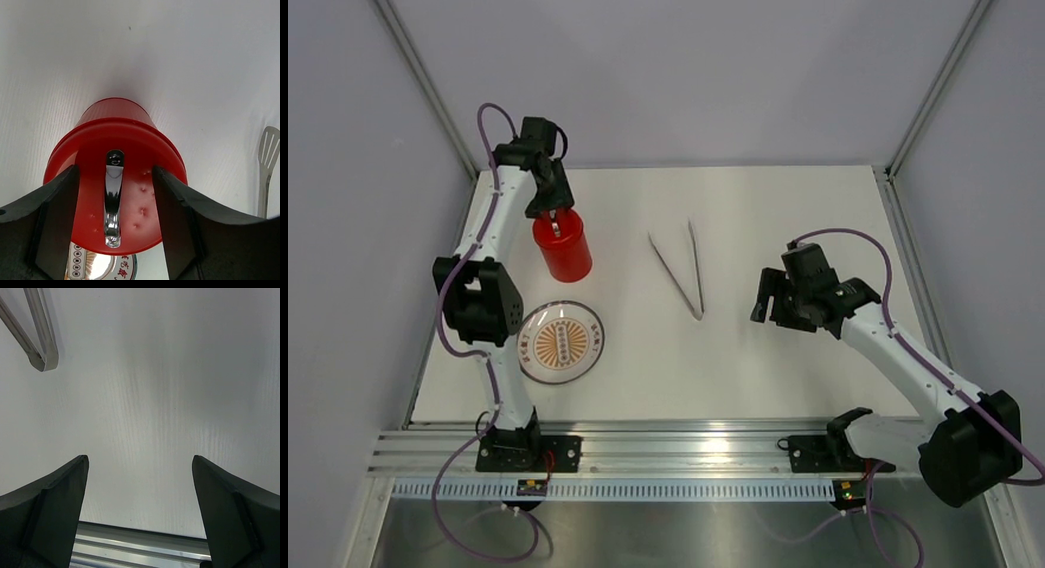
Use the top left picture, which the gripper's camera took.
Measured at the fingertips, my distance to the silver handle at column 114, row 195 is 17mm.
